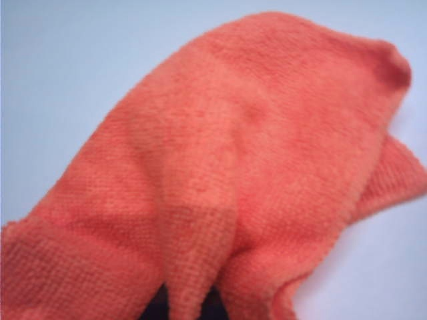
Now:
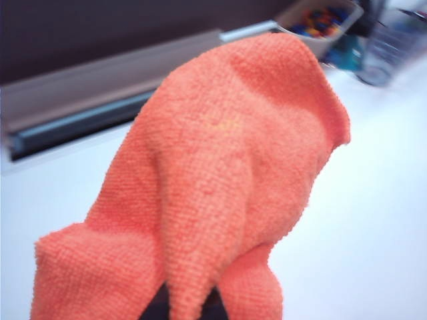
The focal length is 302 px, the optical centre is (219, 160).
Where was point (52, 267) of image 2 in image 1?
moved
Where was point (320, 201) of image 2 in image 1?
out of view
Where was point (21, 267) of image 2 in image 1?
out of view
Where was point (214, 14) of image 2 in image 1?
out of view
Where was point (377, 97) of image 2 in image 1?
out of view
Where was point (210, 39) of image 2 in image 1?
out of view
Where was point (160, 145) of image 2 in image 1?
moved
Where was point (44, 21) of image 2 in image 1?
out of view
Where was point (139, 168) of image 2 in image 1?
moved
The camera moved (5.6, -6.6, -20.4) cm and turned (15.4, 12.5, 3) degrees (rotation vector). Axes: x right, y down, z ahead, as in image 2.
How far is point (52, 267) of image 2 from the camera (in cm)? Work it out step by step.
Same point in image 1: it moved, so can't triangulate
Depth ~ 9.0 cm
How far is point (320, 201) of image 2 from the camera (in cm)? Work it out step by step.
Same point in image 1: out of view, so can't triangulate
Depth ~ 36.6 cm
